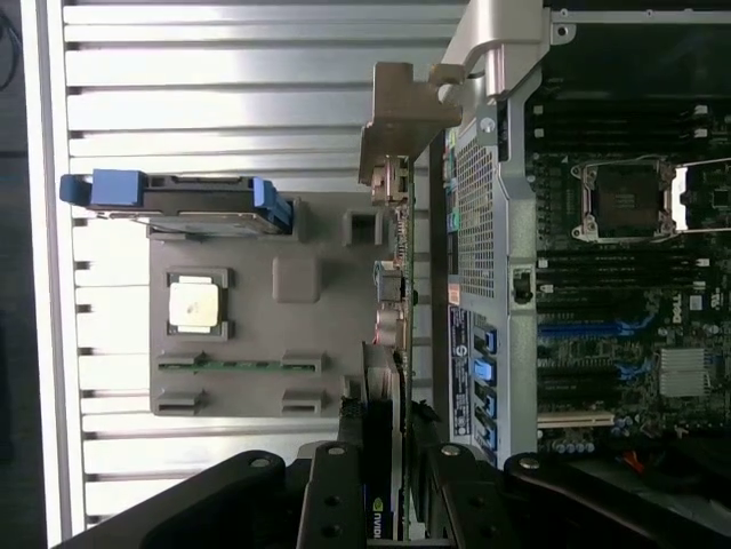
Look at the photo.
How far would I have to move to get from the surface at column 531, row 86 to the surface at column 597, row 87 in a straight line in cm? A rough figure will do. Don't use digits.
Sixteen centimetres

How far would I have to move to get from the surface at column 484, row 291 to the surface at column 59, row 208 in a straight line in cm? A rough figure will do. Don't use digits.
Thirty-nine centimetres

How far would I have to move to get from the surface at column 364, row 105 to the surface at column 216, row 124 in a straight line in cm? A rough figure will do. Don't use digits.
Fourteen centimetres

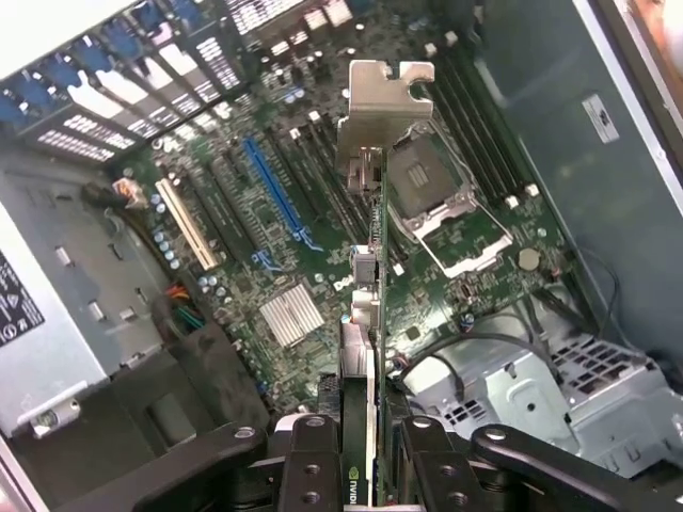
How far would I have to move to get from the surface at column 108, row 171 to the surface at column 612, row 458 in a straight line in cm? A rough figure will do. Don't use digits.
Forty-seven centimetres

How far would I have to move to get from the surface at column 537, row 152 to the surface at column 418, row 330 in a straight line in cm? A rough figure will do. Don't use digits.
Eighteen centimetres

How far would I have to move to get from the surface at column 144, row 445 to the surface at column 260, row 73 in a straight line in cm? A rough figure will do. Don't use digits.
Thirty centimetres

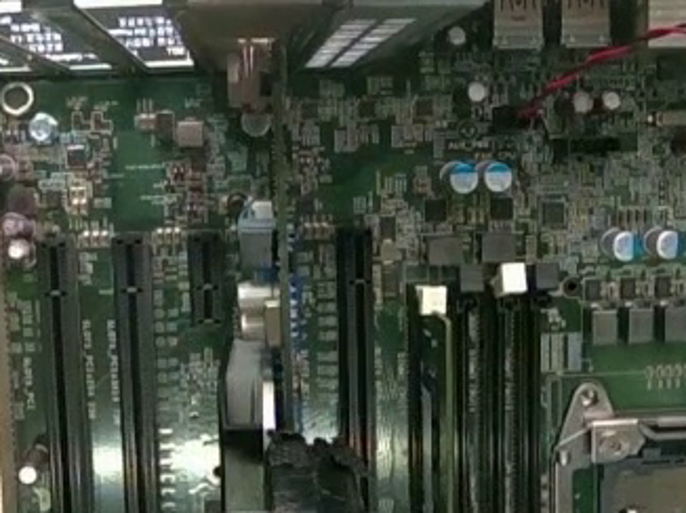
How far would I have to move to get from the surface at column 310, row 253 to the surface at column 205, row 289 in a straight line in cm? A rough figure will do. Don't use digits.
Three centimetres

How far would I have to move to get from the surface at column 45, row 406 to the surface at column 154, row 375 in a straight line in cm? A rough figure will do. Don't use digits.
Three centimetres

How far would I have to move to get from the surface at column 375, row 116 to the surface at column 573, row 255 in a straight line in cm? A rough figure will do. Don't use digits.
Seven centimetres

